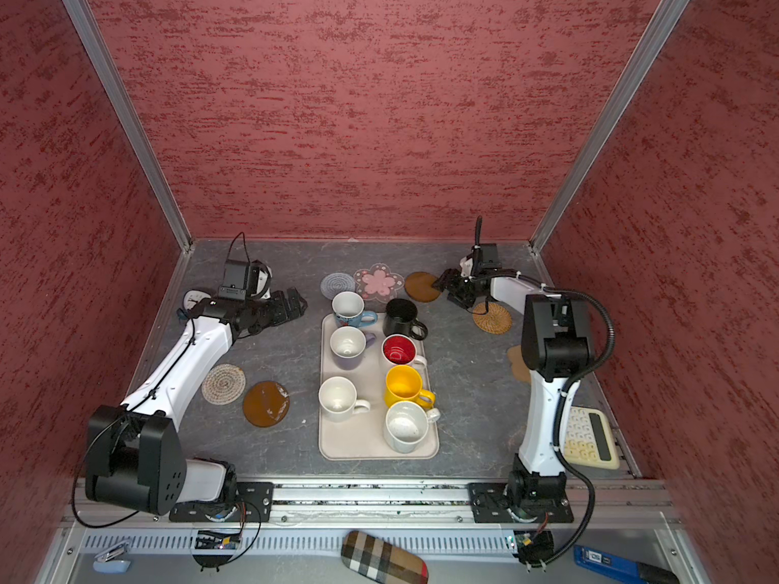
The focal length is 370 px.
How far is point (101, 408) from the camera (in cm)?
43.2
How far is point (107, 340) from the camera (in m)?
0.873
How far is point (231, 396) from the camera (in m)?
0.899
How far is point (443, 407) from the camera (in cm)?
89.1
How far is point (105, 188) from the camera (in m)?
0.866
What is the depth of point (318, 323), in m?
1.031
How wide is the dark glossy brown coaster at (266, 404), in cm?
11.8
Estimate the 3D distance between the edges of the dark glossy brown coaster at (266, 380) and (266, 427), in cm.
10.9
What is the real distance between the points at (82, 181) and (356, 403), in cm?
75.8
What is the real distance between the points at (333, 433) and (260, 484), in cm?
18.4
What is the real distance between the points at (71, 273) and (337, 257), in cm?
69.4
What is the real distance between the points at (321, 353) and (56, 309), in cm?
57.3
